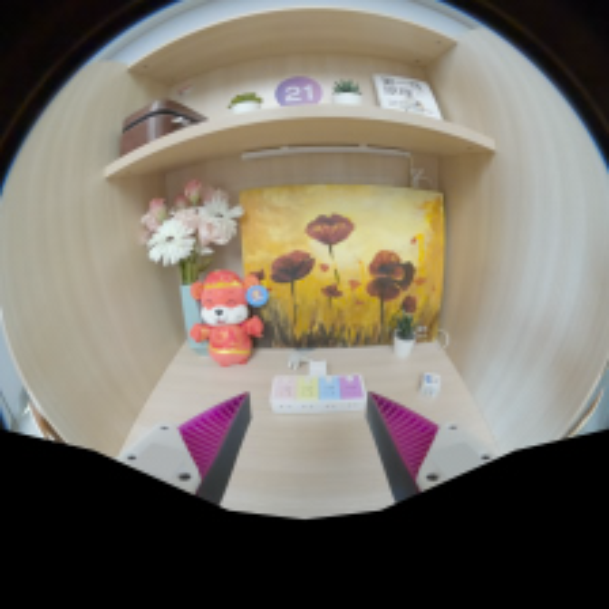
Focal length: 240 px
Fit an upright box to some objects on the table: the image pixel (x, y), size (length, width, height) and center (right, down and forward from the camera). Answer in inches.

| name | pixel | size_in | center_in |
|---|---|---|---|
| small white cube | [430, 384] | [1.9, 1.4, 1.0] | [10.6, 6.9, 17.3] |
| white pill organizer box | [289, 392] | [7.0, 2.6, 1.5] | [1.0, 7.2, 17.3] |

